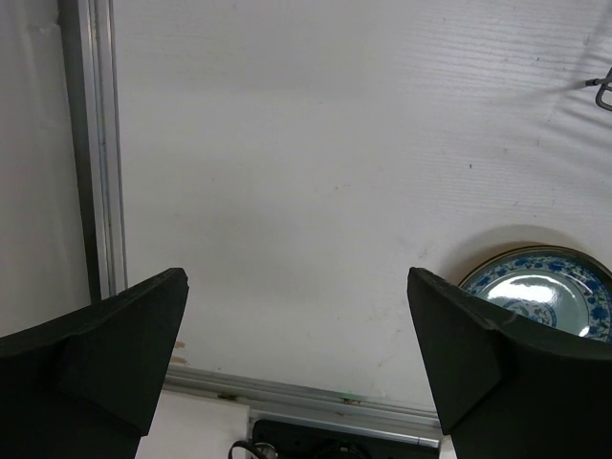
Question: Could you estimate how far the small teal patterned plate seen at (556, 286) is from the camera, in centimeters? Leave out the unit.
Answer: 31.9

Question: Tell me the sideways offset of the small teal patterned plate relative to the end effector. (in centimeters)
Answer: right by 21.9

